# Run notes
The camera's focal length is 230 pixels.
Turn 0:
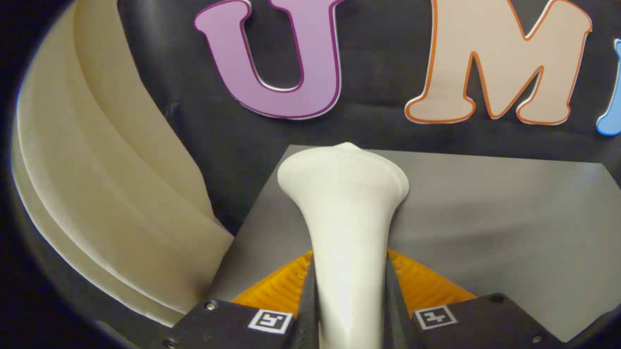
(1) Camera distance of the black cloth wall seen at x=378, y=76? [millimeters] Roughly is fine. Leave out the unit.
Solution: 285
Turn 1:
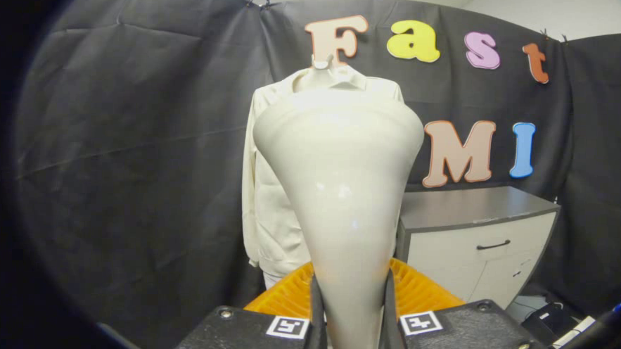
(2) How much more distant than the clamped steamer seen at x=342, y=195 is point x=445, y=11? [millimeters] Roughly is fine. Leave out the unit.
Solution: 551
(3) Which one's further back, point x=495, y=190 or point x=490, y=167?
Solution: point x=490, y=167
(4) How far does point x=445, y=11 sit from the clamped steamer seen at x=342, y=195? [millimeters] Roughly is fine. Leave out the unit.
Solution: 1187
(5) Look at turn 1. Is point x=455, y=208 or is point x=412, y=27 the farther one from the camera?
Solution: point x=412, y=27
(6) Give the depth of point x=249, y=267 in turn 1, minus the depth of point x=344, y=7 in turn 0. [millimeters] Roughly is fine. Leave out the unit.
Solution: 568
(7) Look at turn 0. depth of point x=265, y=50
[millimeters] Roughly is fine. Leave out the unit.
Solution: 313
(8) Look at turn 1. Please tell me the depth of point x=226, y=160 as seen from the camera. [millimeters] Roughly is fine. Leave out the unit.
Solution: 749
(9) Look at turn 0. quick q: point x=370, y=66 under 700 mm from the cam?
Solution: Yes
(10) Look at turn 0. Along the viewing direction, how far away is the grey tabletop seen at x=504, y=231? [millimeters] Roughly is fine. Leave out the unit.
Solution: 146
